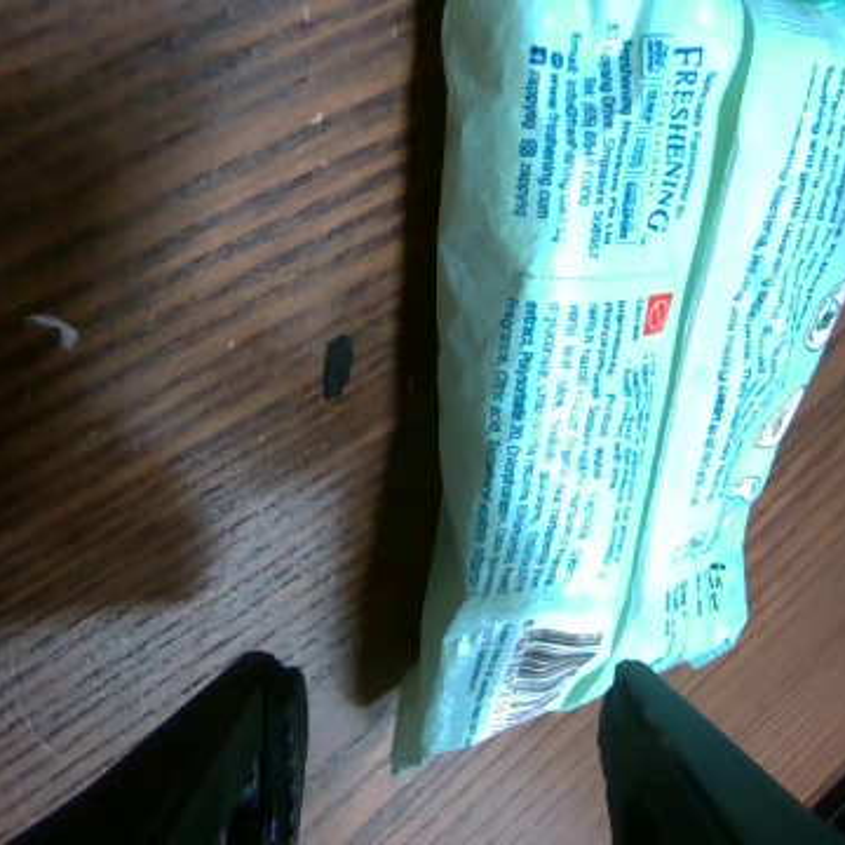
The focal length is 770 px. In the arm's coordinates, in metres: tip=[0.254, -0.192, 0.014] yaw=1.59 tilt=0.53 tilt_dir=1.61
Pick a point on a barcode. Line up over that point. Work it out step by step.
Barcode: pixel (555, 653)
Spot straight below the gripper: (347, 576)
Gap right in the picture ≈ 0.023 m
Gap up in the picture ≈ -0.007 m
Picture right, in the arm's axes = (cos(yaw), sin(yaw)) = (cos(1.59), sin(1.59)) = (-0.019, 1.000)
Picture up, in the arm's axes = (-sin(yaw), cos(yaw)) = (-1.000, -0.019)
Move = gap right · picture right + gap up · picture up = 0.023 · (-0.019, 1.000) + (-0.007) · (-1.000, -0.019) = (0.007, 0.023) m
Goal = tip + move = (0.254, -0.192) + (0.007, 0.023) = (0.261, -0.169) m
Distance to move = √(0.007² + 0.023²) = 0.024 m
Lined up already (within 0.02 m)? 0.024 ≥ 0.02, so no
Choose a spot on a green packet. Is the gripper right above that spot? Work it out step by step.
Green packet: pixel (681, 127)
Spot straight below the gripper: (347, 576)
Gap right in the picture ≈ 0.032 m
Gap up in the picture ≈ 0.065 m
Picture right, in the arm's axes = (cos(yaw), sin(yaw)) = (cos(1.59), sin(1.59)) = (-0.019, 1.000)
Picture up, in the arm's axes = (-sin(yaw), cos(yaw)) = (-1.000, -0.019)
Move = gap right · picture right + gap up · picture up = 0.032 · (-0.019, 1.000) + 0.065 · (-1.000, -0.019) = (-0.066, 0.031) m
Goal = tip + move = (0.254, -0.192) + (-0.066, 0.031) = (0.188, -0.161) m
Distance to move = √((-0.066)² + 0.031²) = 0.073 m
Lined up (within 0.02 m)? 0.073 ≥ 0.02, so no
